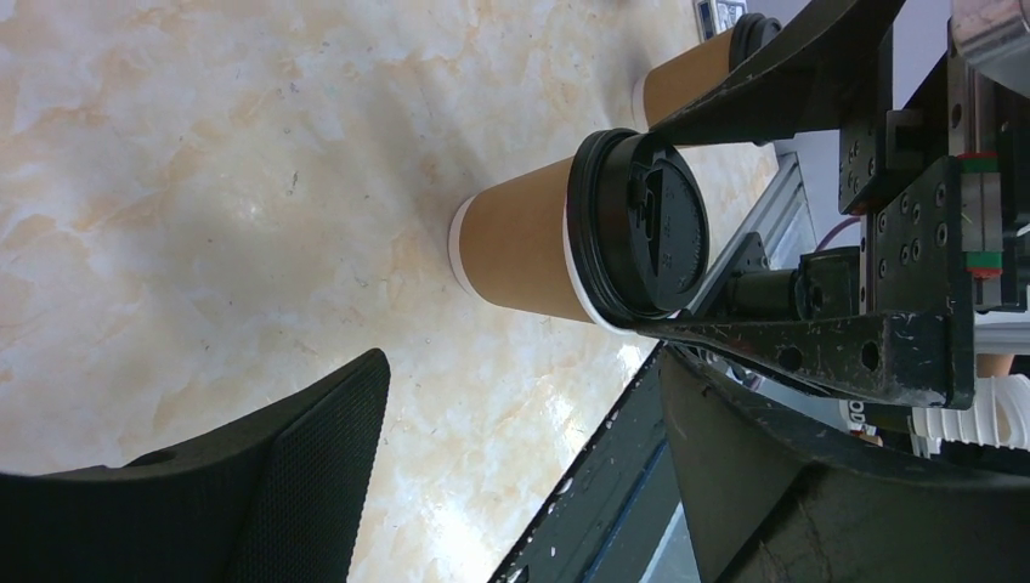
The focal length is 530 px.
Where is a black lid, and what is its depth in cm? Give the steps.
Location: (638, 219)
Endpoints: (618, 129), (656, 318)
Apparent size = √((656 - 618)² + (318 - 129)²) = 193 px
Actual size ≈ 8.2 cm
Distance from the camera = focal length × actual size / apparent size = 530 × 8.2 / 193 = 22.5 cm
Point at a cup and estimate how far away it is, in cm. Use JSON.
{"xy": [577, 245], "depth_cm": 20.5}
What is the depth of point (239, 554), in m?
0.071
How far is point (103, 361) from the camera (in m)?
0.172
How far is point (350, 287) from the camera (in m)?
0.238
